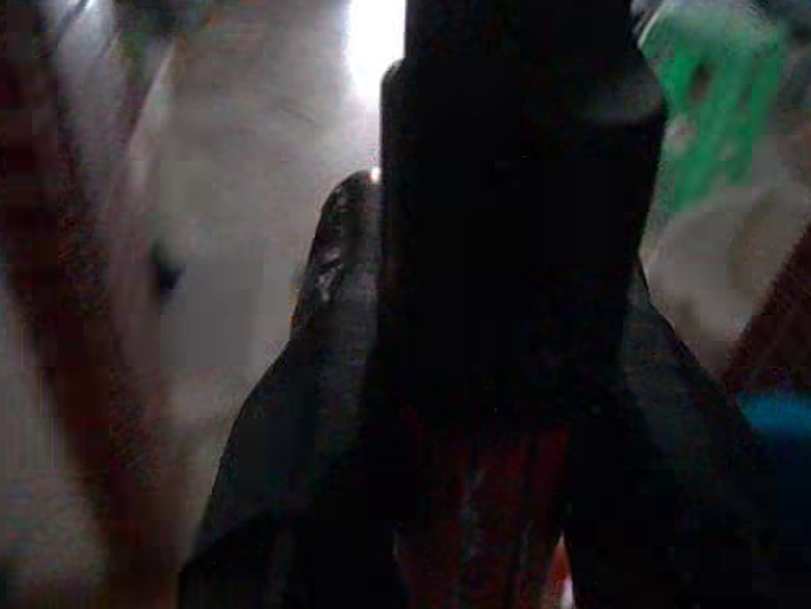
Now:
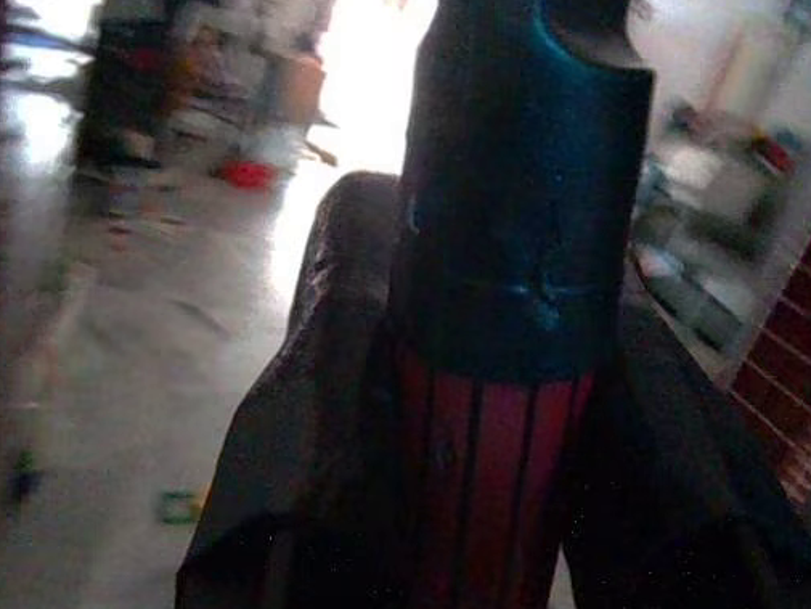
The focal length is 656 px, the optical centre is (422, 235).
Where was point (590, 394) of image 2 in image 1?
on the gripper
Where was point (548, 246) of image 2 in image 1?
on the gripper
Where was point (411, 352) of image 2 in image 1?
on the gripper
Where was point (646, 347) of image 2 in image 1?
on the gripper
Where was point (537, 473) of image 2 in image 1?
on the gripper
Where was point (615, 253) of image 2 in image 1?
on the gripper
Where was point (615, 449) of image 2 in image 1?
on the gripper
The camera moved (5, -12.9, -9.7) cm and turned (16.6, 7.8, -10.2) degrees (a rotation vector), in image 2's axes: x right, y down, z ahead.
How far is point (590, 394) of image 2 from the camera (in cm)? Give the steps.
In image 1: it moves with the camera, so can't triangulate
Depth ~ 6.4 cm
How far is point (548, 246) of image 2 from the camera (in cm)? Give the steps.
In image 1: it moves with the camera, so can't triangulate
Depth ~ 5.7 cm
